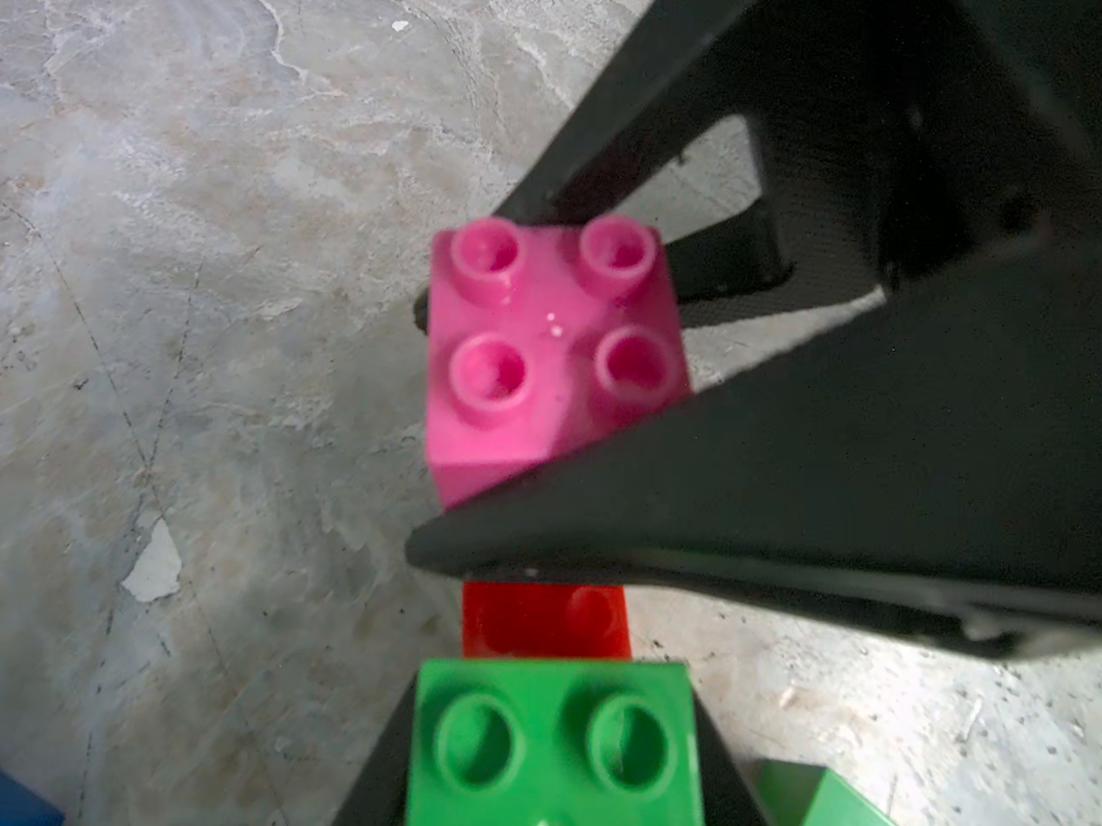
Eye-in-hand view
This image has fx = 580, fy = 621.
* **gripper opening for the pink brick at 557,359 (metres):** 0.03
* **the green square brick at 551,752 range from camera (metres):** 0.06
